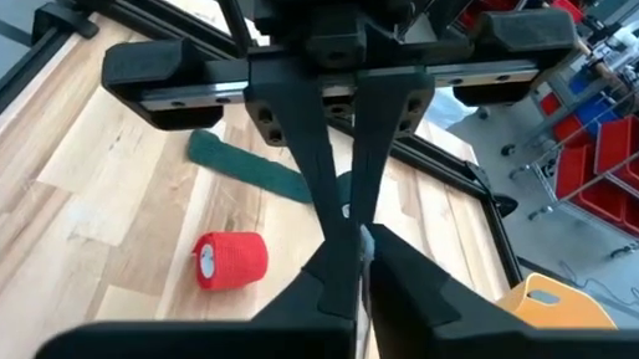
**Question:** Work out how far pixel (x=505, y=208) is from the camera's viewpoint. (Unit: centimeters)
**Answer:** 79.7 cm

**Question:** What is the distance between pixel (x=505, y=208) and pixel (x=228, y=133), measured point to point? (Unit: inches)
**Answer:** 22.7 in

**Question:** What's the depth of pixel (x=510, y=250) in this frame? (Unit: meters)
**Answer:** 0.706 m

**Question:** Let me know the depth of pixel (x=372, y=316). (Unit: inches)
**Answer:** 3.7 in

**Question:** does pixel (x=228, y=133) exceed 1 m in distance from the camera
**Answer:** No

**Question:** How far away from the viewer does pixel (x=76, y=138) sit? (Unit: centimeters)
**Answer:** 39.6 cm

